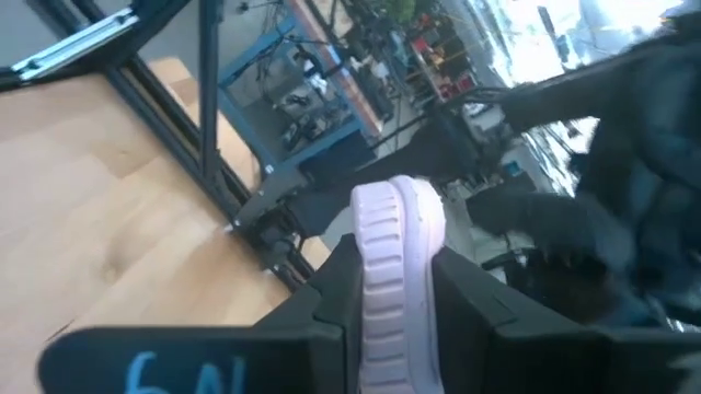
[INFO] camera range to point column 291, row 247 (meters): 0.66
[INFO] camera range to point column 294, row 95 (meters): 2.47
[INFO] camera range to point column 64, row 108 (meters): 0.46
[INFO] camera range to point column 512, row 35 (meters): 4.01
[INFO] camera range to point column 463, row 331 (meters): 0.07
